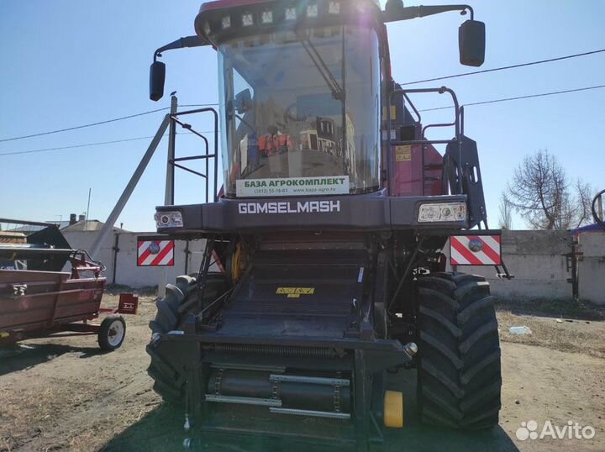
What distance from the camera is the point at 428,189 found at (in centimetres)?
572

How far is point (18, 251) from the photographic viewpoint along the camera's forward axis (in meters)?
6.29

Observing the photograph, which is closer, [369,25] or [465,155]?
[369,25]

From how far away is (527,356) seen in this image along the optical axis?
6.55 meters

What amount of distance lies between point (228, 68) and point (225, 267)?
5.78 feet

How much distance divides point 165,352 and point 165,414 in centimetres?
123

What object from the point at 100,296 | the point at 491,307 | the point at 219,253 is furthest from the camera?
the point at 100,296

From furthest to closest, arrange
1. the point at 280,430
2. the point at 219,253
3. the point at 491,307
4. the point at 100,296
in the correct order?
1. the point at 100,296
2. the point at 219,253
3. the point at 491,307
4. the point at 280,430

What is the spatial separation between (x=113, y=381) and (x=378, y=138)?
412 cm

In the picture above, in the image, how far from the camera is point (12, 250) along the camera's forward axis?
621 centimetres

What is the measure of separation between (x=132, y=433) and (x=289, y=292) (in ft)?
5.72

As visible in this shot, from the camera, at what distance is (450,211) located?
321 centimetres

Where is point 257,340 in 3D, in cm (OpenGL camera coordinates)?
(-30, -77, -308)

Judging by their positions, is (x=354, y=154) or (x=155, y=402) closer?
(x=354, y=154)

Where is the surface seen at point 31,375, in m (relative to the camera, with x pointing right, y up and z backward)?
(-3.25, -1.80, -5.52)

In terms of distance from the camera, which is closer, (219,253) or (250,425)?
(250,425)

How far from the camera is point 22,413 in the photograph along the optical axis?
13.8 feet

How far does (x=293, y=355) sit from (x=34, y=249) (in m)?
5.04

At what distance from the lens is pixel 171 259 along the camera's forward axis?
197 inches

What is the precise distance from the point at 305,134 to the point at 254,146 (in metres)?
0.46

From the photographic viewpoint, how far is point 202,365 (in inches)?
124

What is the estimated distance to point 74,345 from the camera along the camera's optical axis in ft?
23.7

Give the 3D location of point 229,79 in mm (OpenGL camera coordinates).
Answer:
(-614, 1239, -3895)
